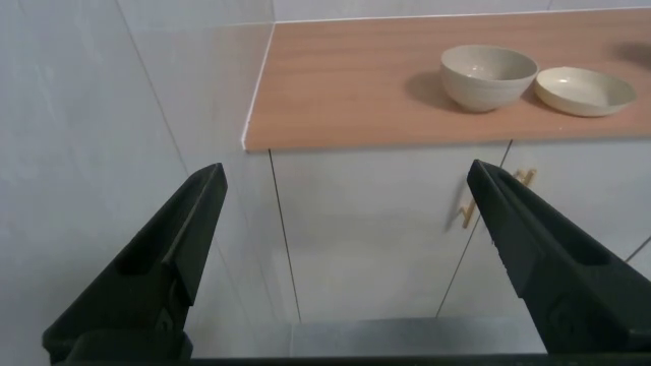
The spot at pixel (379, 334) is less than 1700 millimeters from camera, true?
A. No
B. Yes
B. Yes

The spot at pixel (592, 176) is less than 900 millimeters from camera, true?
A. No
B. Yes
B. Yes

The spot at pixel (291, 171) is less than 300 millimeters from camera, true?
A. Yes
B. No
B. No

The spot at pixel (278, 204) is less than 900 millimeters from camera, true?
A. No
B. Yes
B. Yes

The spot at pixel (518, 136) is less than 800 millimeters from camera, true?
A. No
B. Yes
B. Yes

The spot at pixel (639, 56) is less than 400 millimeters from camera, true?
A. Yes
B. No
B. No

